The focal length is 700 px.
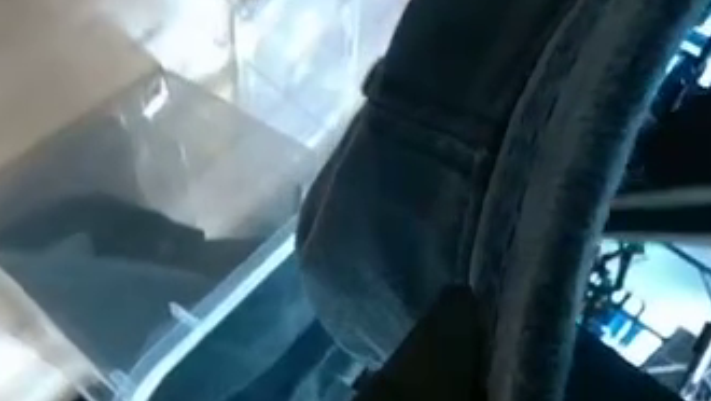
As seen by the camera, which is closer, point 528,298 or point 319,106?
point 528,298

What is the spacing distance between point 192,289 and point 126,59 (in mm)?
151

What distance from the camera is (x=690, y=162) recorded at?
19.0 centimetres

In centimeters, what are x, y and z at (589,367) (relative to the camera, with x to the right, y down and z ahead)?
(2.5, 1.8, 7.4)

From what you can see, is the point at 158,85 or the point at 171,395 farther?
the point at 158,85

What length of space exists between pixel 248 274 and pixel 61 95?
148 millimetres

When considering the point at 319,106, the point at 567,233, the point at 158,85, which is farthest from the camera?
the point at 319,106

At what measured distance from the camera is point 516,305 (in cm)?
7.0

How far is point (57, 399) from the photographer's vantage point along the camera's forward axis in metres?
0.551

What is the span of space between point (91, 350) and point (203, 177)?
238 millimetres

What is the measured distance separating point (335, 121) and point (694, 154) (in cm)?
49.9

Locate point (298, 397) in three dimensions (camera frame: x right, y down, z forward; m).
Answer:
(-0.031, 0.112, 0.404)

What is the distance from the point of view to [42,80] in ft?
1.197

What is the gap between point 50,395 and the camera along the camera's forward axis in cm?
53.8

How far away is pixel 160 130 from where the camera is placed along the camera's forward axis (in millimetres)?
465

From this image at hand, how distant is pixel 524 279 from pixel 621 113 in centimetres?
1.9

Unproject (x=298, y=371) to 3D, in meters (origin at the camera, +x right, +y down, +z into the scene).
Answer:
(-0.031, 0.097, 0.403)

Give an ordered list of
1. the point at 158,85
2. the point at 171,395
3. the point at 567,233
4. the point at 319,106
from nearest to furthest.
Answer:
1. the point at 567,233
2. the point at 171,395
3. the point at 158,85
4. the point at 319,106

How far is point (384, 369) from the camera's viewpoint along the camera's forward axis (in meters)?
0.076

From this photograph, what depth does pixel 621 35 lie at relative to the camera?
0.068 metres

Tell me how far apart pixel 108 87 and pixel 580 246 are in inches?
14.92

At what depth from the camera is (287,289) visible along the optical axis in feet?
1.252
